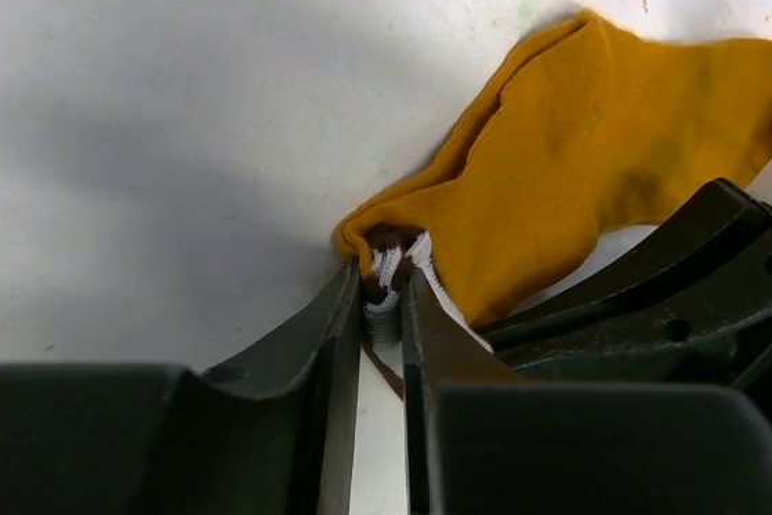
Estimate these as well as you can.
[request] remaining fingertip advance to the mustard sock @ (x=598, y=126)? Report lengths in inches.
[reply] Approx. 2.7 inches.
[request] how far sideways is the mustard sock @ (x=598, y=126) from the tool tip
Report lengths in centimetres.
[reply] 7.6 centimetres to the right, roughly.
